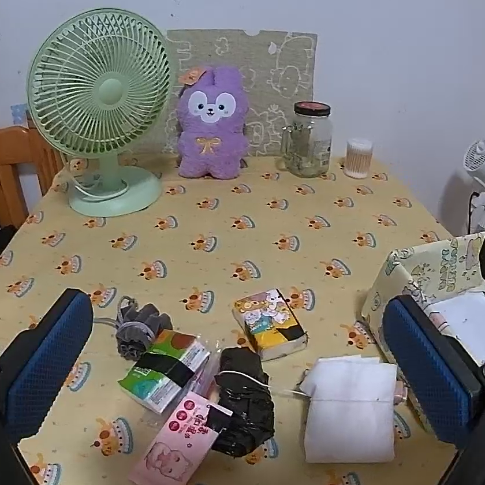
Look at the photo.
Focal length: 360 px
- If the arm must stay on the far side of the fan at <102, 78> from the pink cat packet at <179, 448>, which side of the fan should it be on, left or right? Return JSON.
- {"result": "left"}
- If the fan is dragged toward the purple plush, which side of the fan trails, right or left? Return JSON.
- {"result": "left"}
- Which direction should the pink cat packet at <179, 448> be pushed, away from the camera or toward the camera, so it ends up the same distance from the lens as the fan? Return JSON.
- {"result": "away from the camera"}
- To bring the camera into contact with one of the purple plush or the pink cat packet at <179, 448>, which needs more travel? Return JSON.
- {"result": "the purple plush"}
